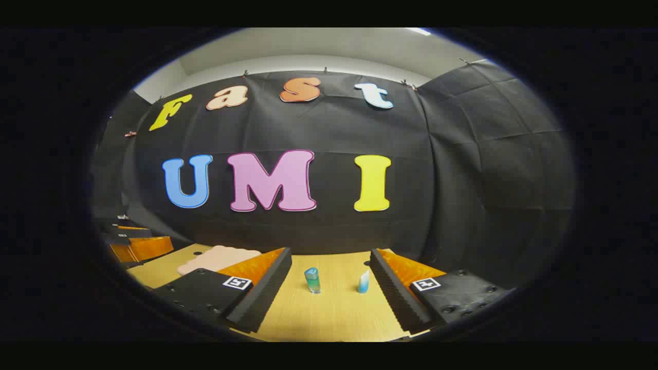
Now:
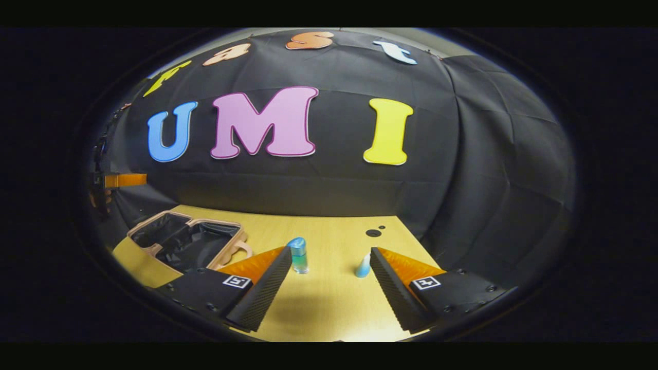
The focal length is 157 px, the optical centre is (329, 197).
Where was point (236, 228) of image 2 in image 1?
hidden
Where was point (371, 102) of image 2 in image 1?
[356, 159]
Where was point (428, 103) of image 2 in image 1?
[404, 149]
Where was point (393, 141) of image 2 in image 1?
[376, 191]
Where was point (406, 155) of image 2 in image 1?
[389, 201]
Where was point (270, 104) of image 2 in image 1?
[277, 166]
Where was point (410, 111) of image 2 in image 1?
[388, 162]
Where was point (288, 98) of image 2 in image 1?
[291, 162]
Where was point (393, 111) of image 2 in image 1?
[374, 166]
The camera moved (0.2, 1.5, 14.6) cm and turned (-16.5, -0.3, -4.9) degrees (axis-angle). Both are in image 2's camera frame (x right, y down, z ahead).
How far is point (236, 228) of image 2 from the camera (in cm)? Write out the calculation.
Match in image 1: hidden, so can't triangulate
Estimated depth ~ 40.4 cm
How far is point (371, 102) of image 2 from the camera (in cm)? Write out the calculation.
Match in image 1: (356, 159)
Lens distortion: too large to triangulate
Estimated depth ~ 36.4 cm
